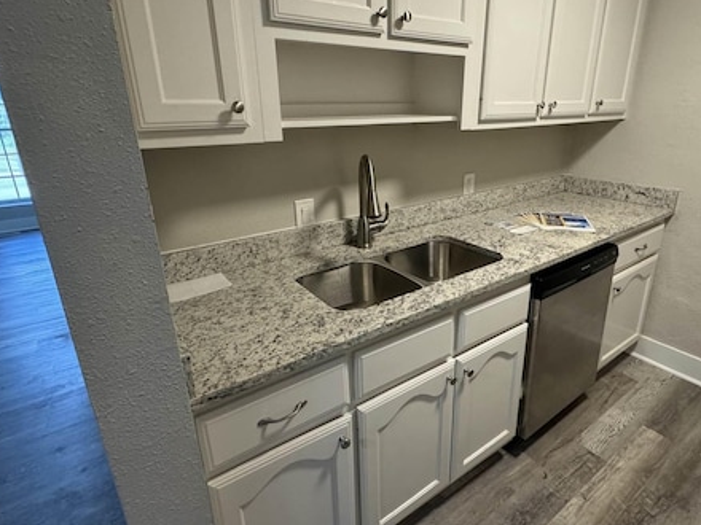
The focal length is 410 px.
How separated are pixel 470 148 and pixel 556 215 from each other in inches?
21.2

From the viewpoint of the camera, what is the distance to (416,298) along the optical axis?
1182 millimetres

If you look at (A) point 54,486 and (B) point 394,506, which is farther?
(A) point 54,486

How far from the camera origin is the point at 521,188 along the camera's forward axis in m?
2.22

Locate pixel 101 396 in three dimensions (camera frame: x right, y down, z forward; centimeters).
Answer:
(-37, 20, 67)

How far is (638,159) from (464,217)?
1.06 meters

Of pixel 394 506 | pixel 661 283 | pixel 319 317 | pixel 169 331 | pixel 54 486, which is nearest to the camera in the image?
pixel 169 331

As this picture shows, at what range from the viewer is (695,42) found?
5.76ft

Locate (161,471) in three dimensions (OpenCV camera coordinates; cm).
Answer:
(-33, 37, 77)

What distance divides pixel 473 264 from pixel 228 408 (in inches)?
42.1

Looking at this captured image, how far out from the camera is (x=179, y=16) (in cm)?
93

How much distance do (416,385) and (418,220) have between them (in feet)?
2.76

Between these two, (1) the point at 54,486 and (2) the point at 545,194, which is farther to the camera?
(2) the point at 545,194

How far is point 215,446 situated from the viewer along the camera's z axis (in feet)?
3.08

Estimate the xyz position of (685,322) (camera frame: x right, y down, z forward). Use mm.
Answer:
(1827, 321, 2091)

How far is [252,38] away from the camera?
3.34 feet

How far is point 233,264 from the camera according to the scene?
4.77 feet

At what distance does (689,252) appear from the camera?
1999 mm

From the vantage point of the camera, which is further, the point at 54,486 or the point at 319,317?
the point at 54,486

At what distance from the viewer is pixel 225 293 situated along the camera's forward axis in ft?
4.22

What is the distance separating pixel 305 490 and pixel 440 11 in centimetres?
147

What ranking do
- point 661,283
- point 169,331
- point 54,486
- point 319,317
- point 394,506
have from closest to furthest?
point 169,331 < point 319,317 < point 394,506 < point 54,486 < point 661,283

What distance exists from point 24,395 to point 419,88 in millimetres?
2507
